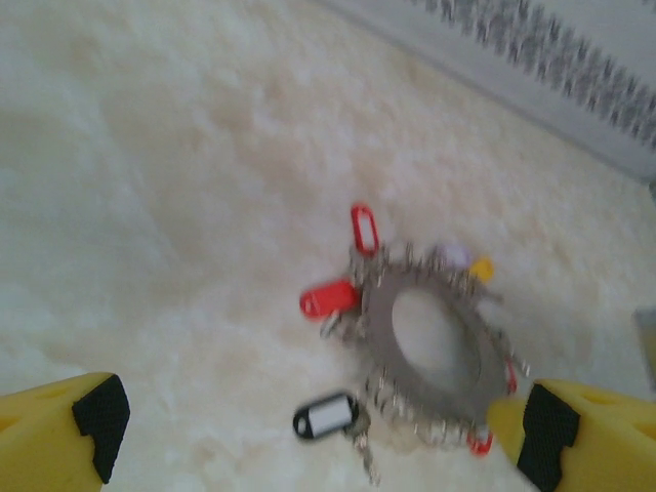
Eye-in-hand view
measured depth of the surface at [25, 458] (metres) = 0.065
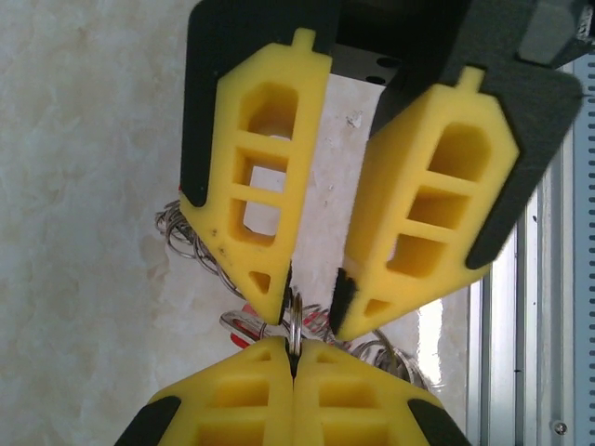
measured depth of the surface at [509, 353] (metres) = 0.312
